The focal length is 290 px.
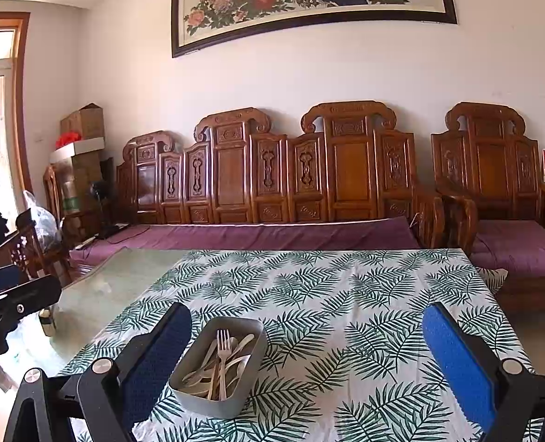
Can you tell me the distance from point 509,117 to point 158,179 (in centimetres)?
227.4

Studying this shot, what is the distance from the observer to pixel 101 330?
0.619 m

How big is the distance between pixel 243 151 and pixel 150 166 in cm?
76.1

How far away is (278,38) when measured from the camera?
145.9 cm

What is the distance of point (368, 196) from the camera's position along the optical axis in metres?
1.454

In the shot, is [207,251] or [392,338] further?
[207,251]

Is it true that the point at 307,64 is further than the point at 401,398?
Yes

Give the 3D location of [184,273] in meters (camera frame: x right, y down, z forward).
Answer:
(-0.288, 0.169, 0.893)

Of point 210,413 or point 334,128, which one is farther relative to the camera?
point 334,128

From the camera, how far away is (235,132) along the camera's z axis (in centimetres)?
166.7

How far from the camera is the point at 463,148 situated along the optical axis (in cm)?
125.2

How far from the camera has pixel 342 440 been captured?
30.8 centimetres

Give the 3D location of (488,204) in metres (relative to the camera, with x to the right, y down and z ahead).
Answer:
(1.152, -0.096, 1.220)

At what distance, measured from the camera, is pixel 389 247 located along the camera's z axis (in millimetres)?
1116

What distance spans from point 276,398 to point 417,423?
0.229 meters

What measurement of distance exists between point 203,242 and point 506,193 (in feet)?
5.487

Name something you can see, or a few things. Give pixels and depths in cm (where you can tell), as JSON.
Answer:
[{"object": "tin", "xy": [221, 396]}, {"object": "cloth", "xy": [355, 308], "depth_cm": 61.1}]

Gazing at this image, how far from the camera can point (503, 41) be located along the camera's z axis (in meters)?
1.003
